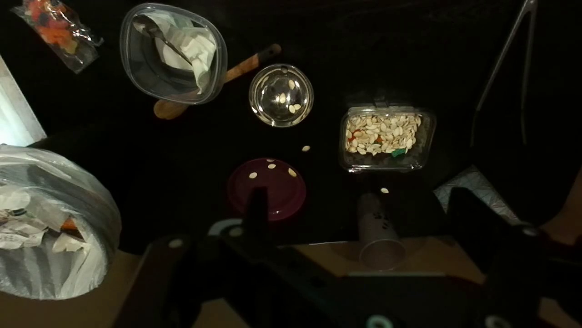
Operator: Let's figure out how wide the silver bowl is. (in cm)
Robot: About 12 centimetres.
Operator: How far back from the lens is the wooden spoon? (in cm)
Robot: About 64 centimetres.
